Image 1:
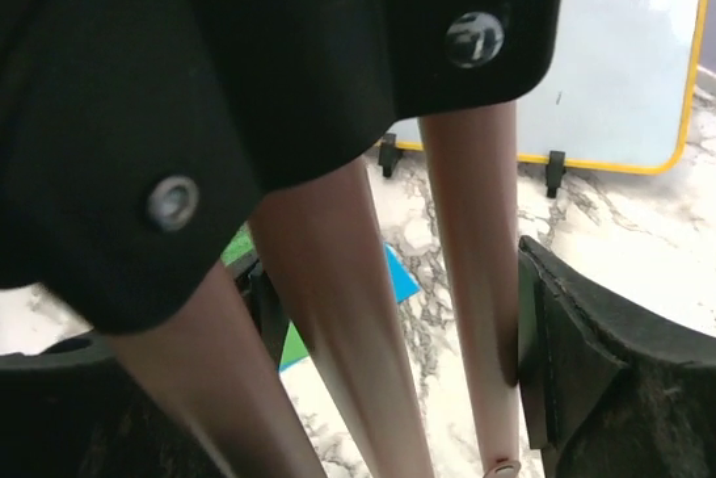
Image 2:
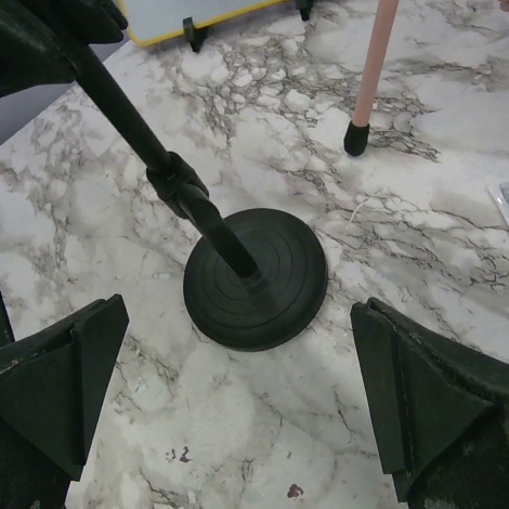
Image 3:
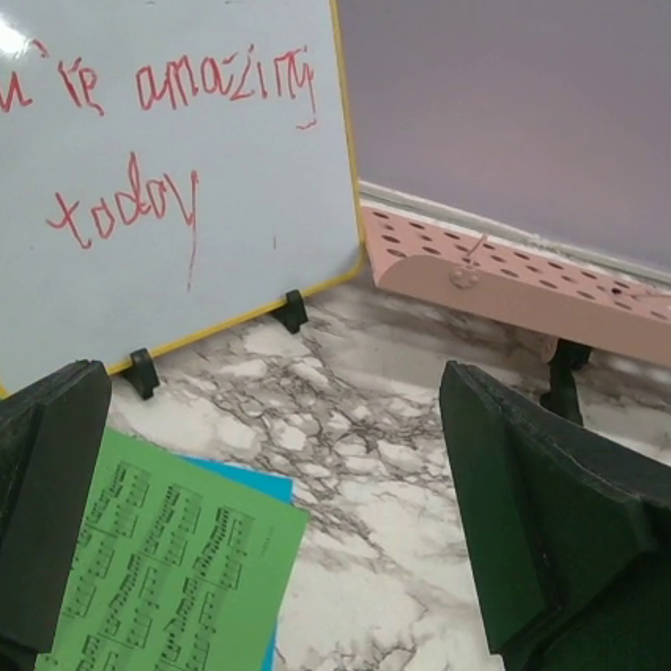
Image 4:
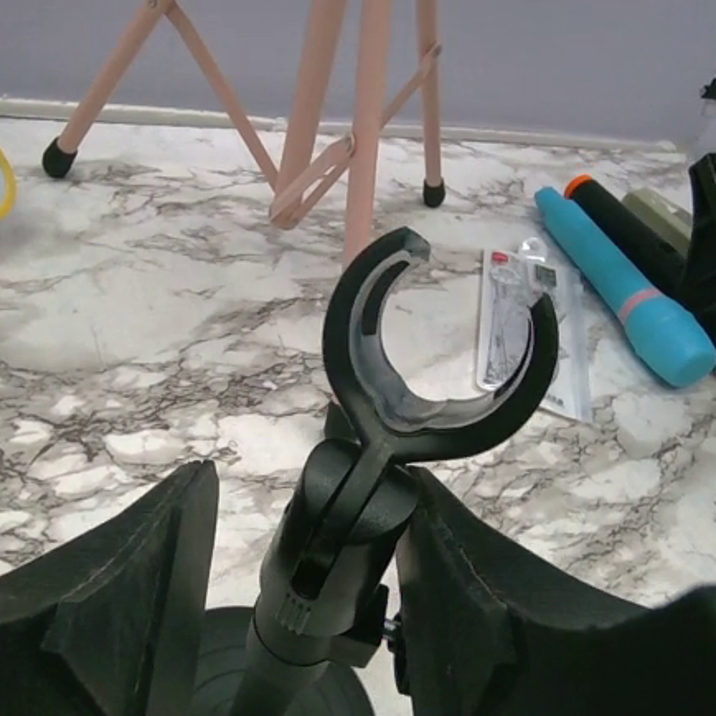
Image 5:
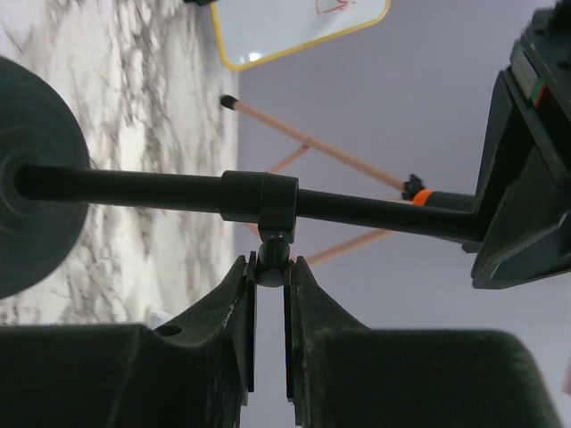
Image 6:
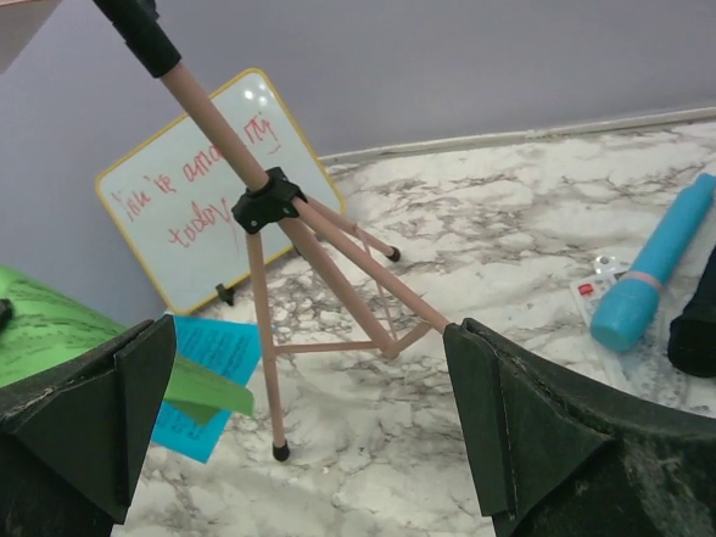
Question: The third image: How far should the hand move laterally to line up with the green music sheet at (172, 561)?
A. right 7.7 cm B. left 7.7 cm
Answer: B

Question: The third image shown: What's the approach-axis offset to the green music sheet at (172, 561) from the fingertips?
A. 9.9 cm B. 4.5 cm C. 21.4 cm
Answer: B

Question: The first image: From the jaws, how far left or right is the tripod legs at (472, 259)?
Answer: Right 1.5 cm

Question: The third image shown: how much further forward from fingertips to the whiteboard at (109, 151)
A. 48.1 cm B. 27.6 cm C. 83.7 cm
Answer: B

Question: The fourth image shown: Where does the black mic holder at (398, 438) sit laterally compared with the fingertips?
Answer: Right 1.9 cm

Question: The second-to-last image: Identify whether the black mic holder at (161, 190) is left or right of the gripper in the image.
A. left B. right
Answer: A

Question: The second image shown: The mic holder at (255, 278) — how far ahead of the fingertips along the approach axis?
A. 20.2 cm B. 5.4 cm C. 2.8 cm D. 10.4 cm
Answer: D

